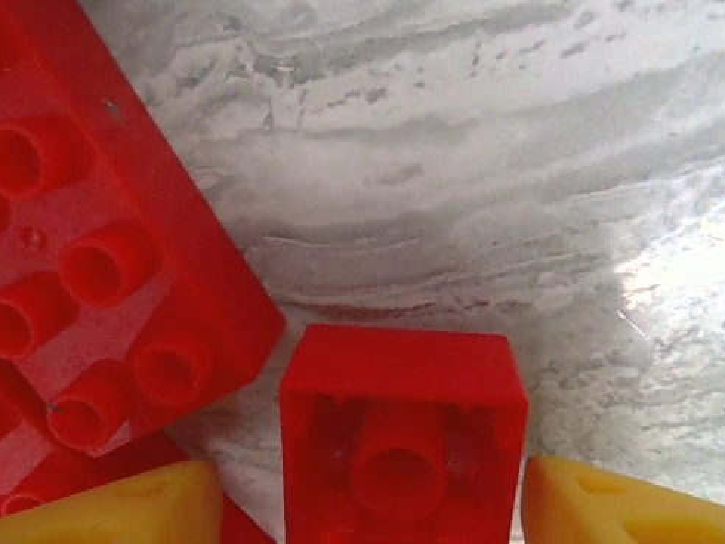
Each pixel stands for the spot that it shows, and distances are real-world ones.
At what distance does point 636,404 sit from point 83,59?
0.099 m

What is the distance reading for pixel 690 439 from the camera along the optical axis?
9.7cm

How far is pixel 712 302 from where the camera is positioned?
8.9 centimetres

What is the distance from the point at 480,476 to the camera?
0.077 m

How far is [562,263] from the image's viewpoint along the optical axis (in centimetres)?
9.0

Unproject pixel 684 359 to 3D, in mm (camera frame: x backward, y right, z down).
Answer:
(-93, 52, 14)

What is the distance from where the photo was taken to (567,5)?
7.8 cm

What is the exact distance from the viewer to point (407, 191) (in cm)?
8.8

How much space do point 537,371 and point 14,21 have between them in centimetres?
8.8

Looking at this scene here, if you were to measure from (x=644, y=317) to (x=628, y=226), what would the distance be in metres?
0.015

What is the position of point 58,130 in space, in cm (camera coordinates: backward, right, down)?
(-7.0, -3.7, -1.7)

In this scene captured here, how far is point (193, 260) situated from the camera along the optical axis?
0.080 metres

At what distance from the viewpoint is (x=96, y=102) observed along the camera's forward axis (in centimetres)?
7.6

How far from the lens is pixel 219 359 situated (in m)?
0.080

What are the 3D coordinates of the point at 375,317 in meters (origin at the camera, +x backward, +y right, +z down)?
(-0.096, 0.002, 0.007)

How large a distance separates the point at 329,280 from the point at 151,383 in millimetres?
31

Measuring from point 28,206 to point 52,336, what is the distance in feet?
0.060

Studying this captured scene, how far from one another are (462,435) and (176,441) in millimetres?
58
